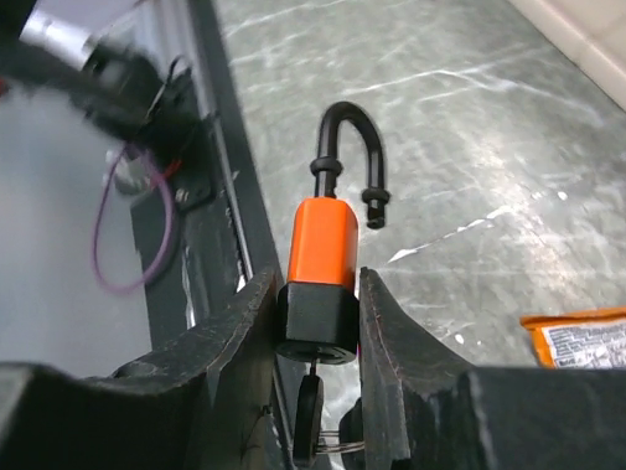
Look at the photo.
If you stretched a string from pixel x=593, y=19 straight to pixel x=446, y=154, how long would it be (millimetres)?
164 mm
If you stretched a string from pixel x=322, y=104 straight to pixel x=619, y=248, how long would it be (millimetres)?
316 mm
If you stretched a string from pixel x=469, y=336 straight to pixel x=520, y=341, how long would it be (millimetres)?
38 mm
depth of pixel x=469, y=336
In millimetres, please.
381 mm
